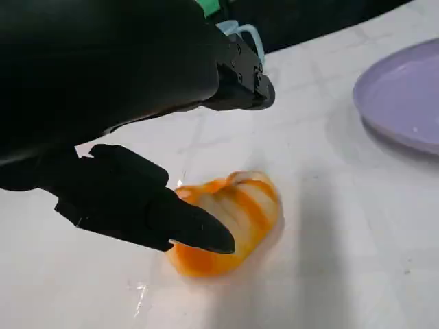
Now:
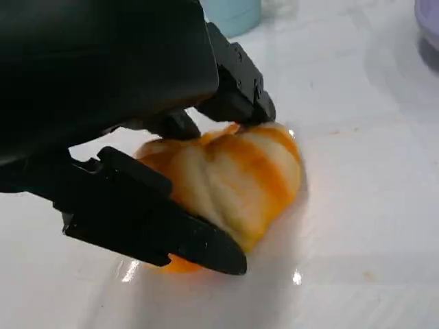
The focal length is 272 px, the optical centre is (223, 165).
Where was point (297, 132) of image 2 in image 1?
[278, 177]
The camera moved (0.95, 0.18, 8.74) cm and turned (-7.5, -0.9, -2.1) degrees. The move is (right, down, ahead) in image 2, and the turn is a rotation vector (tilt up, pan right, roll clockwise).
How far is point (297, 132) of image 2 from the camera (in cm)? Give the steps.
Same point in image 1: (278, 177)
Lens distortion: small
With the camera's turn undone = (278, 177) rotated by (7.5, 0.9, 2.1) degrees = (283, 143)
Shift in x = 283 − 297 = -14 px
Pixels from centre = 283 − 223 = 60 px
Depth = (focal length × move right − pixels from centre × move ahead) / shift = (272 × 0.95 − 60 × 8.74) / (-14) = (258.4 − 524.4) / (-14) = -266 / (-14) = 19.0 cm
